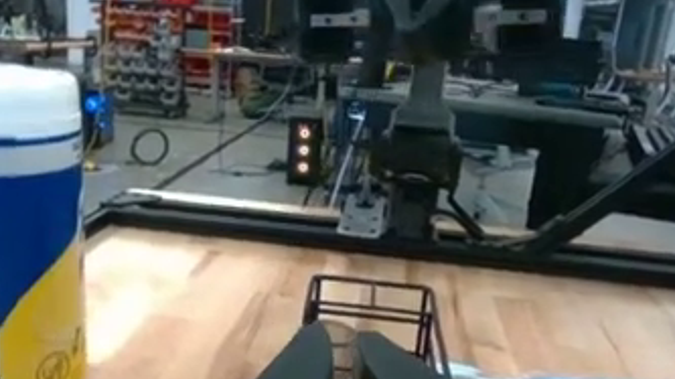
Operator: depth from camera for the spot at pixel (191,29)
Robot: 471.6cm.
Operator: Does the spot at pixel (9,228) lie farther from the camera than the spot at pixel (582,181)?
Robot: No.
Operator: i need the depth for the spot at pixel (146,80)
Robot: 473.7cm.
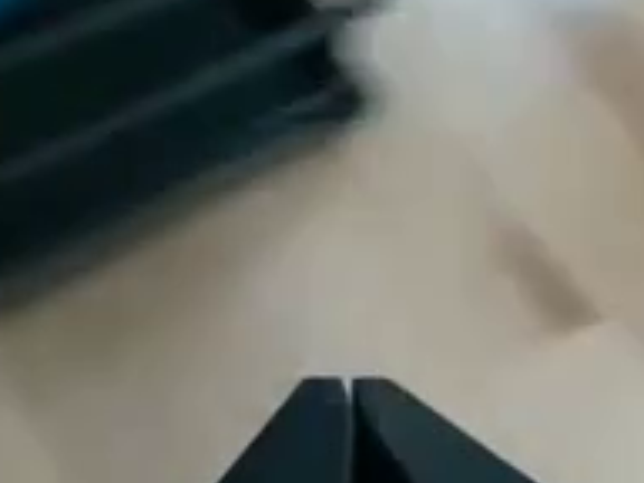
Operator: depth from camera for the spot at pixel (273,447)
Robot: 8.8cm.
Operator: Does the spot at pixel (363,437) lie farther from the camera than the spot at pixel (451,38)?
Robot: No.
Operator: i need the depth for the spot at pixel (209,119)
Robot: 18.7cm.
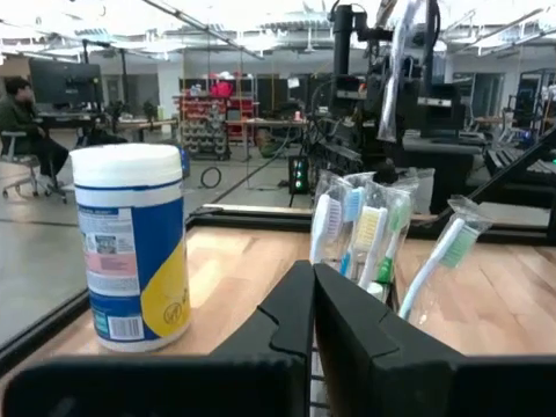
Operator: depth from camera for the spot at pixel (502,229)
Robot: 71.8cm.
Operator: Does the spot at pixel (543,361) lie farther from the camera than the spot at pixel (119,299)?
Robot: No.
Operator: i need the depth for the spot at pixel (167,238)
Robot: 38.4cm.
